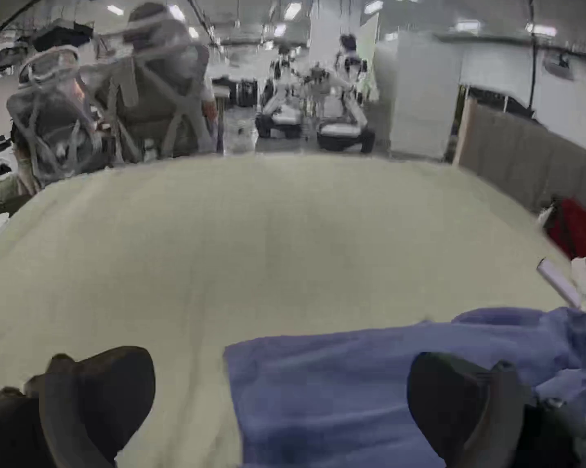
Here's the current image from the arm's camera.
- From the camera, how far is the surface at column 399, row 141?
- Approx. 272cm
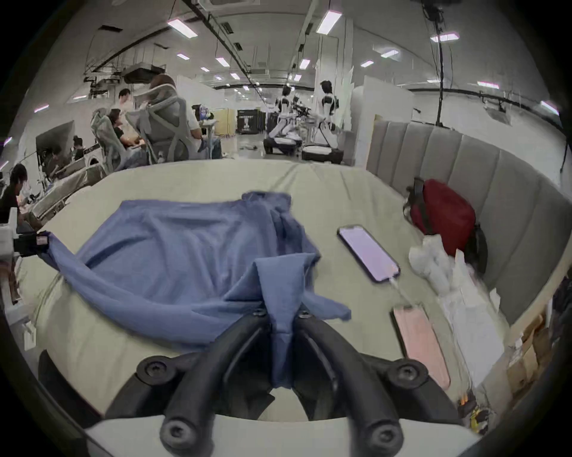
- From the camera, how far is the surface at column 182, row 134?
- Approx. 91cm
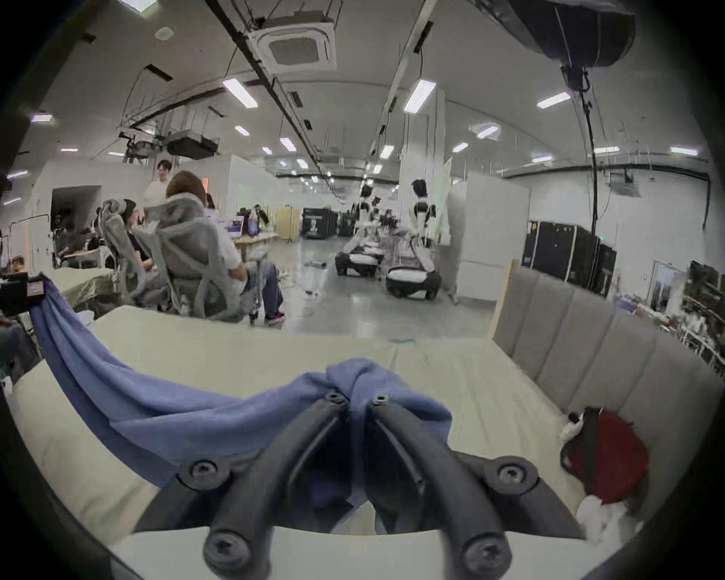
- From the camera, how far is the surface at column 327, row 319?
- Approx. 195cm
